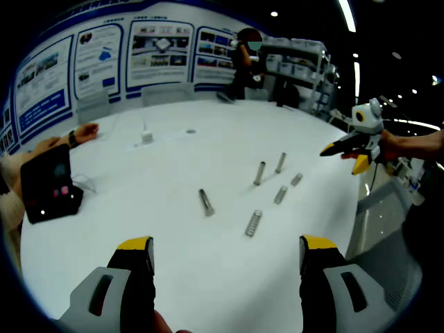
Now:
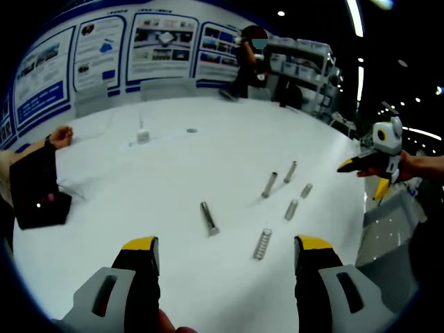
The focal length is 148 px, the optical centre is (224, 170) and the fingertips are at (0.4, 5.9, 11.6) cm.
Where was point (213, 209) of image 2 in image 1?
[210, 195]
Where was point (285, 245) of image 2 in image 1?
[275, 225]
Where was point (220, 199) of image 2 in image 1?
[216, 187]
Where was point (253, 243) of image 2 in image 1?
[245, 223]
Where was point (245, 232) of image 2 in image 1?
[238, 213]
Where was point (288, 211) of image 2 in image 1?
[278, 196]
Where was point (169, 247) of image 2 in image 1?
[169, 235]
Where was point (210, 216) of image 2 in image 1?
[207, 199]
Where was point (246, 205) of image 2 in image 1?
[239, 192]
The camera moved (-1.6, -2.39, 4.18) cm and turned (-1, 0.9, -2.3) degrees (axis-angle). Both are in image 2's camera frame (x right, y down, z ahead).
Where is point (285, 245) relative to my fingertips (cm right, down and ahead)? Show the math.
Same point in image 1: (275, 225)
Lens distortion: too large to triangulate
Depth by eye: about 20.6 cm
Right of the camera: about 10.1 cm
Down from the camera: about 12.4 cm
Offset = (right, down, depth) - fingertips = (10.1, 12.4, 20.6) - (0.4, 5.9, 11.6) = (9.7, 6.5, 9.0) cm
Between the fingers? no
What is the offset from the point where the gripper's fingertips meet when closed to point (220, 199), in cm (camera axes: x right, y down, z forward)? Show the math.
Same point in image 1: (216, 187)
Lens distortion: small
Without the rotation = (216, 187) rotated by (1, -0.9, 2.3) degrees = (213, 184)
Shift in y = 184 - 199 = -15 px
Pixels from centre = 184 - 170 = 14 px
Depth = (focal length * move down - pixels from centre * move ahead) / shift = (148 * (-2.39) - 14 * 4.18) / (-15) = (-353.72 - 58.52) / (-15) = -412.24 / (-15) = 27.5 cm
Right of the camera: about -0.6 cm
Down from the camera: about 5.5 cm
Offset = (right, down, depth) - fingertips = (-0.6, 5.5, 27.5) - (0.4, 5.9, 11.6) = (-1.0, -0.4, 15.9) cm
Between the fingers? no
